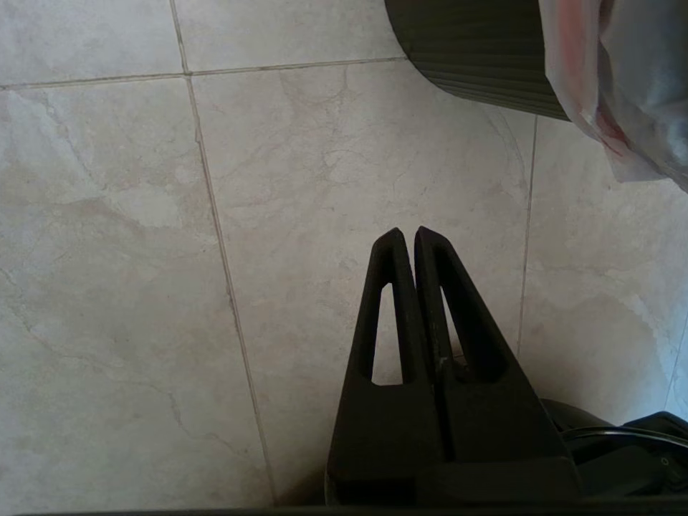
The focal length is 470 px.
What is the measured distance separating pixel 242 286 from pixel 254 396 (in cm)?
11.6

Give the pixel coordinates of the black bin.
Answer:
(479, 49)

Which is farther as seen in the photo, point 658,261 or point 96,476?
point 658,261

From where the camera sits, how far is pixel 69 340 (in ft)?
1.234

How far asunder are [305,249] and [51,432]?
25.8 centimetres

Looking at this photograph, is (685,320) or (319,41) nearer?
(319,41)

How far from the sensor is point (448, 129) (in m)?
0.411

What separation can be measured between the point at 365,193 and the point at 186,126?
15.1 centimetres

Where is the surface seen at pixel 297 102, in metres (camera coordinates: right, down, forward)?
(-0.036, -0.120, 0.365)

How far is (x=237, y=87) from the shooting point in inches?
13.72

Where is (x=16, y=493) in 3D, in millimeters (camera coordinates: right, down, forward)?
(-277, 199, 408)

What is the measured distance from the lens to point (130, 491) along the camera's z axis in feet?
1.449

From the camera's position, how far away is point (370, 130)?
39.0 cm

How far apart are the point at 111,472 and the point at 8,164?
27.6cm

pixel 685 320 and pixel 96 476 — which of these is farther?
pixel 685 320

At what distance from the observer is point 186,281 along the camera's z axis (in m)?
0.387

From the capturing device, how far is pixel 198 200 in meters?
0.367

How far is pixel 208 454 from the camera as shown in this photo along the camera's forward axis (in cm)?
45.4
